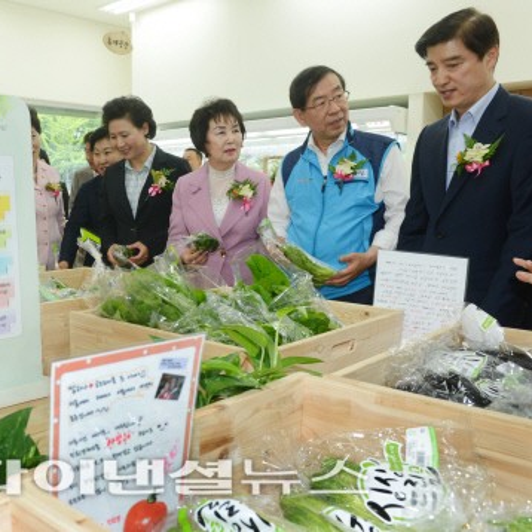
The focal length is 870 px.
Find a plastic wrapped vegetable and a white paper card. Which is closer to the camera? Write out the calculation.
Plastic wrapped vegetable: pixel (294, 254), depth ≈ 221.3 cm
White paper card: pixel (421, 289), depth ≈ 183.7 cm
Comparison: 183.7 < 221.3
Closer: white paper card
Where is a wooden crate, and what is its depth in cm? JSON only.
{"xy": [323, 346], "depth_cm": 166.3}
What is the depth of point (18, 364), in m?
1.67
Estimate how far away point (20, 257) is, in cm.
164.4
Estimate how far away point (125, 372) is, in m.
1.11
